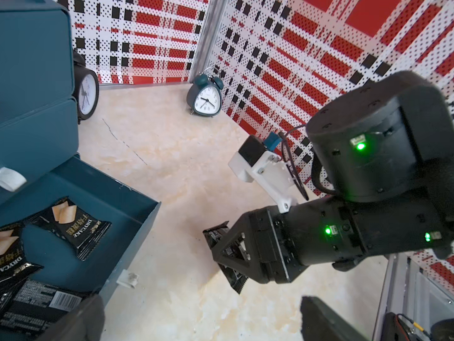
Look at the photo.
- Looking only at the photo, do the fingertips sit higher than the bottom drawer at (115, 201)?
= no
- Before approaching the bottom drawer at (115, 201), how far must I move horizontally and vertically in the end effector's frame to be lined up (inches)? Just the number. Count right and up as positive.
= (-4.9, -2.8)
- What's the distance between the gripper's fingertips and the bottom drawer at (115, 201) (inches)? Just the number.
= 10.0
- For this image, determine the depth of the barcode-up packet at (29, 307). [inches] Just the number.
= 8.4
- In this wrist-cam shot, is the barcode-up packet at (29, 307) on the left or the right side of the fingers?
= left
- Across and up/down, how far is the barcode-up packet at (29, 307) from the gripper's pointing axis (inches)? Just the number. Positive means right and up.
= (-6.7, -4.2)
